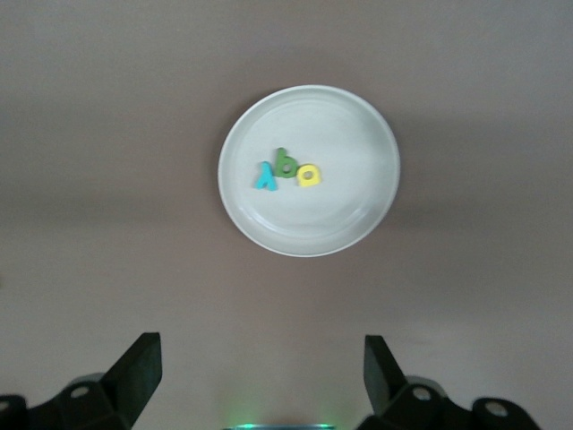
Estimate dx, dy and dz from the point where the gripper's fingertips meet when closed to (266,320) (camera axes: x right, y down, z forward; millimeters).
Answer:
(-21, 89, 333)

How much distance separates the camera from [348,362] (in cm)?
54.2

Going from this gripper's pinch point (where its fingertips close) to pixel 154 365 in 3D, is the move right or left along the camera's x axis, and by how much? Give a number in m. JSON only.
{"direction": "left", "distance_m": 0.045}

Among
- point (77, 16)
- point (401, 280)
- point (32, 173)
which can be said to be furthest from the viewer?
point (401, 280)

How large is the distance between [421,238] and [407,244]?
0.018 m

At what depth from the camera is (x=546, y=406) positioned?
614mm

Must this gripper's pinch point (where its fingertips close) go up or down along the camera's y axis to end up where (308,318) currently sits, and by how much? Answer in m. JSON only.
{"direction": "down", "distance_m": 0.087}

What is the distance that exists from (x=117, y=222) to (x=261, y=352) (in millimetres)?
281

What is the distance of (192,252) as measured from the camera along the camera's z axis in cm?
44.3

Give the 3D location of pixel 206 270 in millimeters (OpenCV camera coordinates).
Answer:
(-108, 70, 455)

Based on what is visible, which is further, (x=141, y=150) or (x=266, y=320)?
(x=266, y=320)

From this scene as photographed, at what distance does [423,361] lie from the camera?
0.550 m

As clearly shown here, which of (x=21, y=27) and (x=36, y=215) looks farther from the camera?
(x=36, y=215)

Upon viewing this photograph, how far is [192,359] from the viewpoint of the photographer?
0.524m

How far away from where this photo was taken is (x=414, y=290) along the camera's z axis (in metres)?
0.487

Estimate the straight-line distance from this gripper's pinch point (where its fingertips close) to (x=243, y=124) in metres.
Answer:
0.251

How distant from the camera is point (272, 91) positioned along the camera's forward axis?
0.363 meters

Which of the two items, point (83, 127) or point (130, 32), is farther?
point (83, 127)

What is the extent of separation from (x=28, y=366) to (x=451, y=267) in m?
0.633

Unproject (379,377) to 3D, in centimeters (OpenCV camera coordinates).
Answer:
(3.2, 5.7, 12.3)

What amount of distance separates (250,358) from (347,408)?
0.672 feet

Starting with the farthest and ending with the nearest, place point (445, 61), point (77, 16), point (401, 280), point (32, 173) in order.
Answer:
point (401, 280) > point (32, 173) > point (445, 61) > point (77, 16)

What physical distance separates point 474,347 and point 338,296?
24.7 centimetres

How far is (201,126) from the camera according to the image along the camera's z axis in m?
0.375

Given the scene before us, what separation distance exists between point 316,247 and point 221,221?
0.121 meters

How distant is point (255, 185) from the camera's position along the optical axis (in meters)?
0.400

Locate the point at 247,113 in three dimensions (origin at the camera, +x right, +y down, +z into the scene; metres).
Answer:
(-0.041, -0.103, 0.348)
